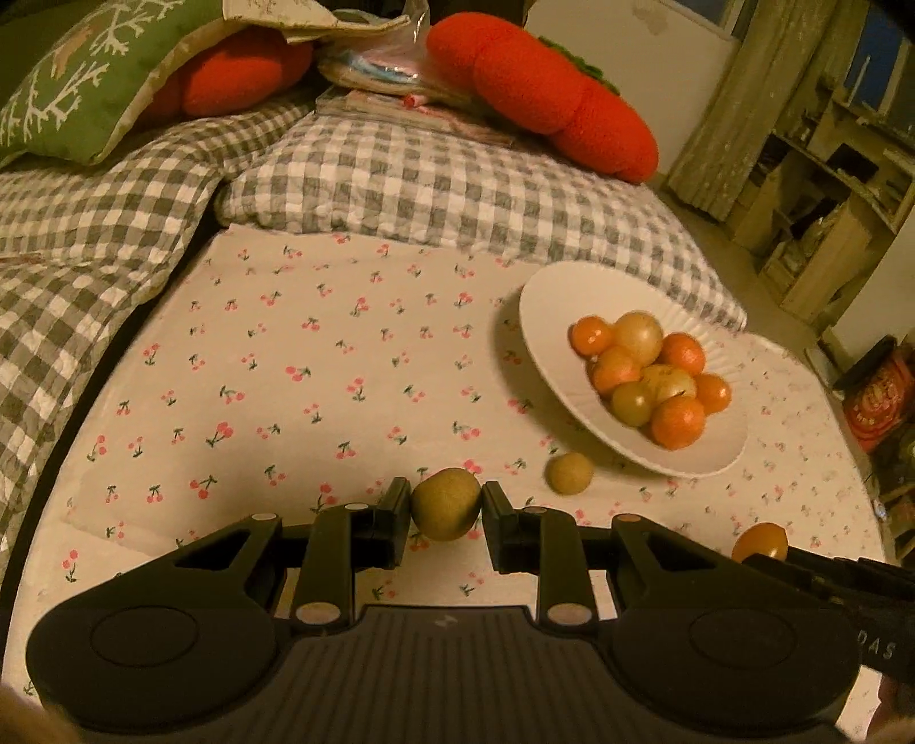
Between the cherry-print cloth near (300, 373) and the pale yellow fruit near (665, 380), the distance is 25.4cm.
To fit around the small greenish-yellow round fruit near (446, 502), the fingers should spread 2.6cm.
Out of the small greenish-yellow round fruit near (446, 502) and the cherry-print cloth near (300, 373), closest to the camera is the small greenish-yellow round fruit.
